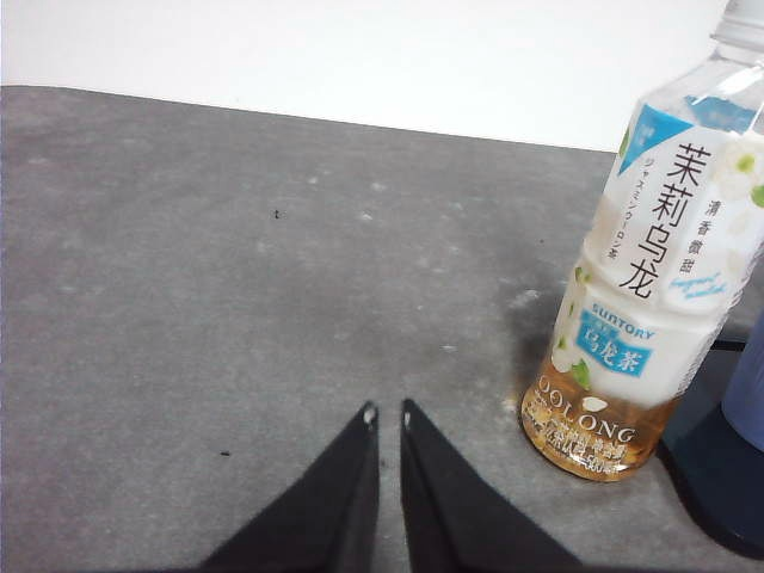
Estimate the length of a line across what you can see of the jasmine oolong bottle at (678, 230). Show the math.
Actual size ≈ 18.6 cm
Opposite edges: (584, 478), (745, 59)
Apparent size = sqrt((745 - 584)^2 + (478 - 59)^2) = 449 px
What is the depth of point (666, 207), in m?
0.184
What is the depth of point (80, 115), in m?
0.579
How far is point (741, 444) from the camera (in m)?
0.298
